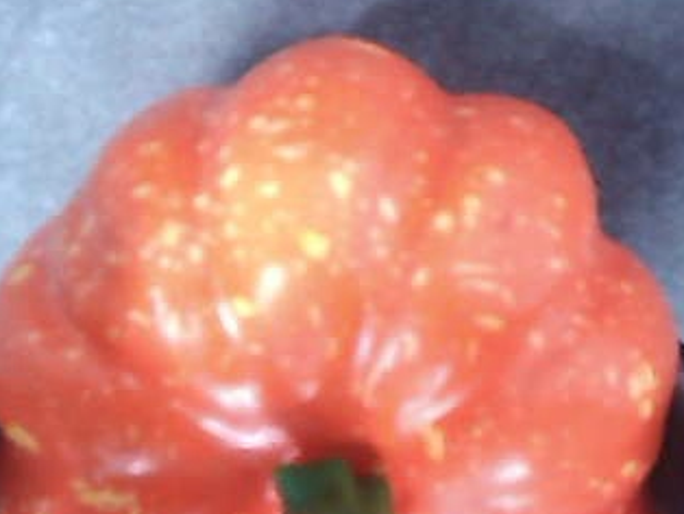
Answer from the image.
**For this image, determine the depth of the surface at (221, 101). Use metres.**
0.108

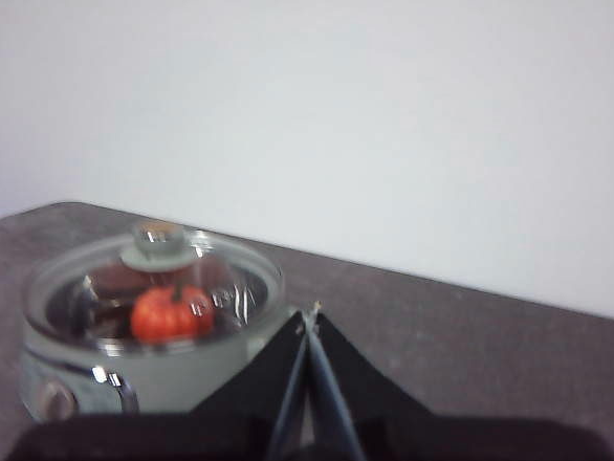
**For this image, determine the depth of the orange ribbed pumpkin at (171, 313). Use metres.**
0.479

